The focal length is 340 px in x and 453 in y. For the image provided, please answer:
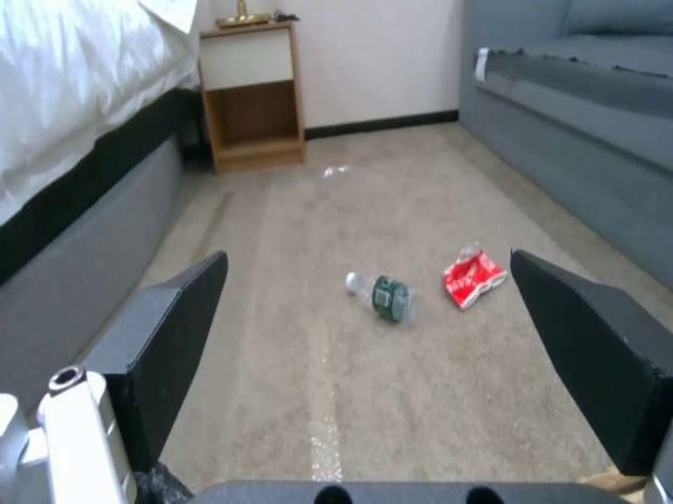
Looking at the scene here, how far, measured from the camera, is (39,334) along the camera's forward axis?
2.055 feet

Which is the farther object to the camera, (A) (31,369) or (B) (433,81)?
(B) (433,81)

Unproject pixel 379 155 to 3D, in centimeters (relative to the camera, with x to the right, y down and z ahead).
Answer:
(18.0, -33.5, 154.3)

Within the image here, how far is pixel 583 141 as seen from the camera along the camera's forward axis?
885mm

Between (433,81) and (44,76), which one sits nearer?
(44,76)

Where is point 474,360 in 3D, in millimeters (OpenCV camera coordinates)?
(244, 143, 618)

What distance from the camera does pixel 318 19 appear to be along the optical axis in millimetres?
1636

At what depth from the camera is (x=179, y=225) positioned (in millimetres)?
1166

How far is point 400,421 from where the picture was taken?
54.0 centimetres

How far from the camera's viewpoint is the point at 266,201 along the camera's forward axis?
49.31 inches

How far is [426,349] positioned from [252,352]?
0.339 m

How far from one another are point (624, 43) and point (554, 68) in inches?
10.36

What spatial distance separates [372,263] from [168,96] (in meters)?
0.928

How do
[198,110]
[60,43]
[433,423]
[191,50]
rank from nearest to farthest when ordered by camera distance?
1. [433,423]
2. [60,43]
3. [191,50]
4. [198,110]

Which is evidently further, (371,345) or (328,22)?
(328,22)

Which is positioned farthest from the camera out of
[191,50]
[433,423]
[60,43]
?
[191,50]

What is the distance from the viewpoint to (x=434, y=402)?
1.835 feet

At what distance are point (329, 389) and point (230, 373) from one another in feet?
0.635

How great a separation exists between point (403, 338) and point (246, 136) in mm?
1299

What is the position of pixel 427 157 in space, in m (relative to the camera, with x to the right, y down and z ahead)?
(0.374, -0.309, 1.455)

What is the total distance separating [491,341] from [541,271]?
1.925 feet

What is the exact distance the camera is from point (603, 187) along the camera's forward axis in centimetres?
83.3

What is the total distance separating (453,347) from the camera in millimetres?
646
